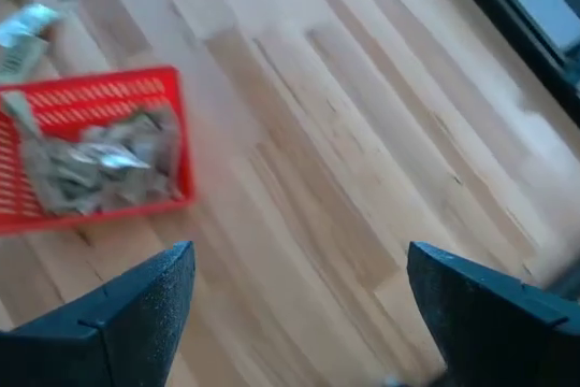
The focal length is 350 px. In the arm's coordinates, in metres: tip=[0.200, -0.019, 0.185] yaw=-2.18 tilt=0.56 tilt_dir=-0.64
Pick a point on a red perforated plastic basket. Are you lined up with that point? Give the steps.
Red perforated plastic basket: at (91, 100)
Spot straight below the gripper: (280, 262)
Gap right in the picture ≈ -0.161 m
Gap up in the picture ≈ 0.131 m
Picture right, in the arm's axes = (cos(yaw), sin(yaw)) = (cos(-2.18), sin(-2.18)) = (-0.572, -0.820)
Picture up, in the arm's axes = (-sin(yaw), cos(yaw)) = (0.820, -0.572)
Move = gap right × picture right + gap up × picture up = -0.161 × (-0.572, -0.820) + 0.131 × (0.820, -0.572) = (0.200, 0.057) m
New position = tip + move = (0.200, -0.019) + (0.200, 0.057) = (0.400, 0.038) m
Length of the move = √(0.200² + 0.057²) = 0.208 m
Lined up (within 0.02 m)? 0.208 ≥ 0.02, so no
